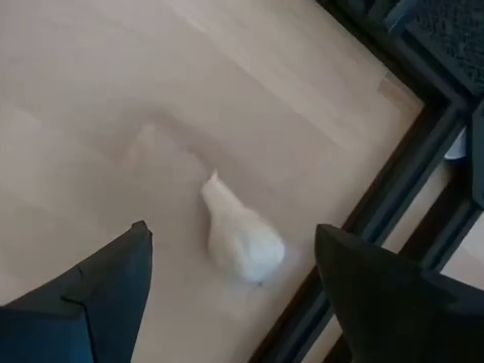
Range to the white garlic bulb at (240, 240)?
Answer: 8 inches.
Range to the black frame rail at (385, 192)?
Answer: 9 inches.
What's the sideways correction so the jaws line up with the black frame rail at (385, 192)?
Answer: 5 inches to the right.
left or right of the jaws: the white garlic bulb at (240, 240)
Answer: Right.
